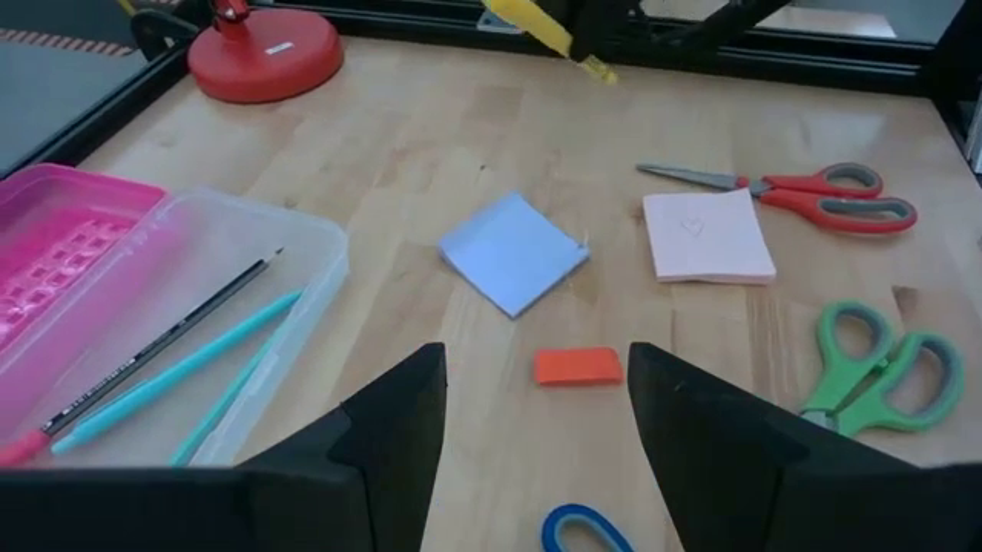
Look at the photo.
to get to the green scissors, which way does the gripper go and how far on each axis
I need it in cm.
Right by 18.8 cm, then down by 10.0 cm, then forward by 12.6 cm

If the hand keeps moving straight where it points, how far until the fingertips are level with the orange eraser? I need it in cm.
15.3 cm

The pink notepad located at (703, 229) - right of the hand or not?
Yes

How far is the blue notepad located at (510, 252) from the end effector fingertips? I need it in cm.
23.4 cm

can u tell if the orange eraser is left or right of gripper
Right

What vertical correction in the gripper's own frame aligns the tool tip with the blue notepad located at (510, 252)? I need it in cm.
Down by 4.3 cm

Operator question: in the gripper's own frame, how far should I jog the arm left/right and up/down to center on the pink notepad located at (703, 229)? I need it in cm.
Right by 13.3 cm, then down by 2.8 cm

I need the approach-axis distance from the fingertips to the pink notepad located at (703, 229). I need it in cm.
23.8 cm

